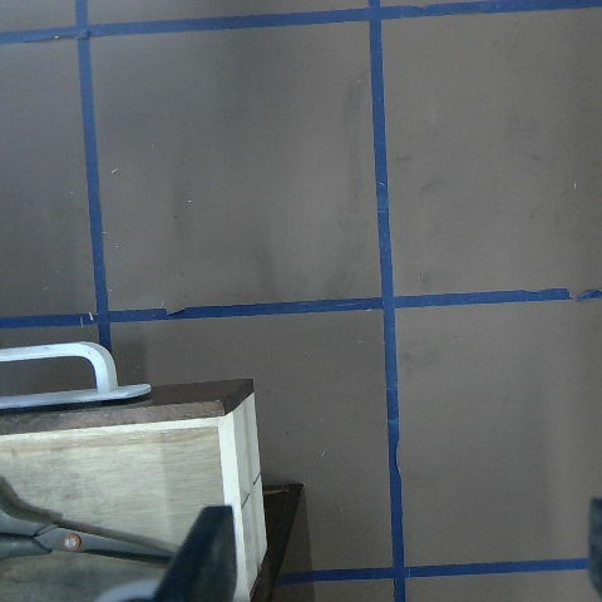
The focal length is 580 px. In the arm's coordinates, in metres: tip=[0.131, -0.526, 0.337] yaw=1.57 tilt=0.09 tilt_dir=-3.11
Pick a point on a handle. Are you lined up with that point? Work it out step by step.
Handle: pixel (84, 350)
Where the gripper would land: (384, 365)
Error right in the image ≈ -0.201 m
Error up in the image ≈ 0.027 m
Image right, in the arm's axes = (cos(yaw), sin(yaw)) = (cos(1.57), sin(1.57)) = (0.001, 1.000)
Image up, in the arm's axes = (-sin(yaw), cos(yaw)) = (-1.000, 0.001)
Move = error right × image right + error up × image up = -0.201 × (0.001, 1.000) + 0.027 × (-1.000, 0.001) = (-0.027, -0.201) m
Target = tip + move = (0.131, -0.526) + (-0.027, -0.201) = (0.104, -0.727) m
Distance to move = √((-0.027)² + (-0.201)²) = 0.203 m
Lined up (within 0.02 m)? 0.203 ≥ 0.02, so no
